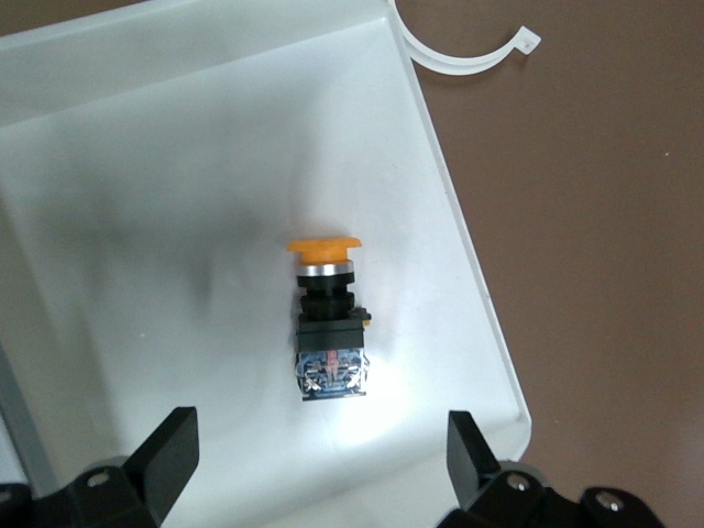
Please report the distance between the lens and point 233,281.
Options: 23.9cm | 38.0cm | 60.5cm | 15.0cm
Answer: 23.9cm
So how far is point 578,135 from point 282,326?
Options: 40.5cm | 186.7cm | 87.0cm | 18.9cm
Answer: 40.5cm
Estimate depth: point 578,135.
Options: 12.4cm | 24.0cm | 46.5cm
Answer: 46.5cm
